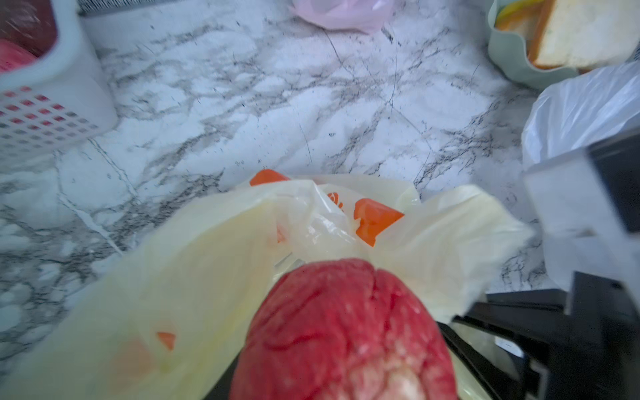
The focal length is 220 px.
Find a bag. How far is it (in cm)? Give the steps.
Position in the image: (363, 15)
Edges: (300, 17), (389, 17)
Apparent span = 389 - 300 = 89 px
Actual span: about 12.7 cm
Distance = focal length * actual span / apparent span = 220 * 12.7 / 89 = 31.4 cm
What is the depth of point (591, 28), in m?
0.28
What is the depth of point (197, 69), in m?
0.30
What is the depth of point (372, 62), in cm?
32.9
